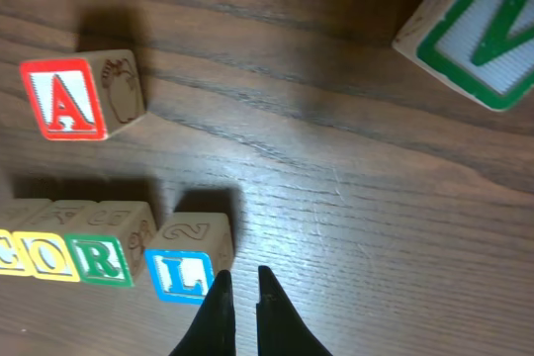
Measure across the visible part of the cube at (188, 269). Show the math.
Real size ≈ 4.1 cm
Edge pixels: (188, 213), (188, 303)
Size in pixels = 303 - 213 = 90 px
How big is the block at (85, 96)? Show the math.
Real size ≈ 4.0 cm
Edge pixels: (32, 105), (139, 88)
Size in pixels = sqrt((139 - 32)^2 + (105 - 88)^2) = 108 px
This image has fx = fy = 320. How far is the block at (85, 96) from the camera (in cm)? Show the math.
Distance = focal length * real size / size in pixels = 320 * 4.0 / 108 = 11.9 cm
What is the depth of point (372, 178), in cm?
13.1
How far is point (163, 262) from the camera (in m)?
0.14
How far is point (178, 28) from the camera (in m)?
0.12
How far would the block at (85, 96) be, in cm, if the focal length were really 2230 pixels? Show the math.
Distance = focal length * real size / size in pixels = 2230 * 4.0 / 108 = 82.6 cm
